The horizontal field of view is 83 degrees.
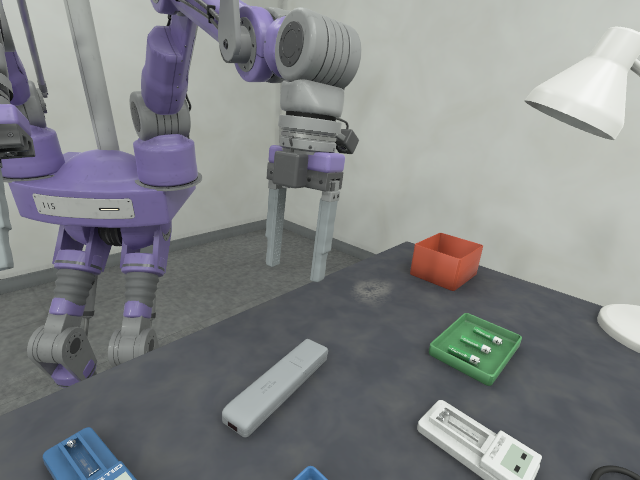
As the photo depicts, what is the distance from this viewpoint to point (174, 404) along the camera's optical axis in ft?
1.345

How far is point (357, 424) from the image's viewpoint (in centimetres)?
40.1

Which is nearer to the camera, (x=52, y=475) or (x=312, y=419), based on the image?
(x=52, y=475)

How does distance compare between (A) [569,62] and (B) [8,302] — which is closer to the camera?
(A) [569,62]

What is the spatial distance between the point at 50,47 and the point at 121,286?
124.9cm

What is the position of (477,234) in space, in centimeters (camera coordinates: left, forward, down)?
(-87.7, 201.3, -3.1)

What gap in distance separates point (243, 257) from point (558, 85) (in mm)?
2223

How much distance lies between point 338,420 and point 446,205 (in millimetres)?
1883

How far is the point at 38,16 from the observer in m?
1.697

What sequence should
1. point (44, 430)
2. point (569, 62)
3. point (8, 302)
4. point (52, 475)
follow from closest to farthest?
point (52, 475) < point (44, 430) < point (569, 62) < point (8, 302)

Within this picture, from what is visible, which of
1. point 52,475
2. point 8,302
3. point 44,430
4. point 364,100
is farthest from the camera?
point 364,100

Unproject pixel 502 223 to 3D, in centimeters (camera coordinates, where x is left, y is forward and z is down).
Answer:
(-96.4, 191.0, -8.7)

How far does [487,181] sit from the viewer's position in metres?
1.915

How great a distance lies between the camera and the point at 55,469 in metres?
0.320

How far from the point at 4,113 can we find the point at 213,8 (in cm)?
27.4

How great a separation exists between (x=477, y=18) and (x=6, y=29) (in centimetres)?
196.9

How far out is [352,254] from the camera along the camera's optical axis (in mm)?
2666

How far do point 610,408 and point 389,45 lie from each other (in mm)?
2153

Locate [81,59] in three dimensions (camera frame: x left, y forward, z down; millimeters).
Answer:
(569, 862, -430)

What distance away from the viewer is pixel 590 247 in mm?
1669

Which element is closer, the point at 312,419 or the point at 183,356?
the point at 312,419

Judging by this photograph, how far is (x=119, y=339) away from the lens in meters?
0.945

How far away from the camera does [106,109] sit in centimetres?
93.0
